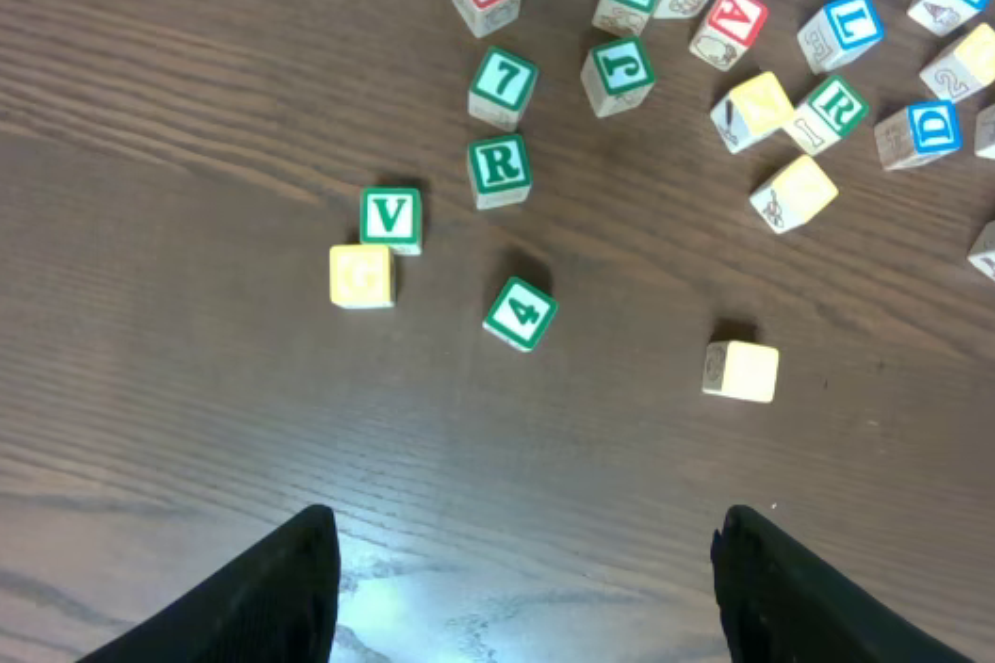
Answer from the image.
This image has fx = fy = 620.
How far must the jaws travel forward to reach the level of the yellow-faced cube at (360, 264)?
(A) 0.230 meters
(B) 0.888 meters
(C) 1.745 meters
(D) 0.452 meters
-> (A)
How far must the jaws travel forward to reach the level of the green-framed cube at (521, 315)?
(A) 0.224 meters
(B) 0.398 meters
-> (A)
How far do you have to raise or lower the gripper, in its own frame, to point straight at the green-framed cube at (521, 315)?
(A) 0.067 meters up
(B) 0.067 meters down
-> (B)
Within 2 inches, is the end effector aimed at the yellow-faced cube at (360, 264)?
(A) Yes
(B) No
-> (B)
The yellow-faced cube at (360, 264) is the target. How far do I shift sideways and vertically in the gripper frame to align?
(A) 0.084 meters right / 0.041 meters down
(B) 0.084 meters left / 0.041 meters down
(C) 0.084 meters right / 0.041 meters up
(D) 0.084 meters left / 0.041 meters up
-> (B)
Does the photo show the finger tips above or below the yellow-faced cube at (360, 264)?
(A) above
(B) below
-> (B)
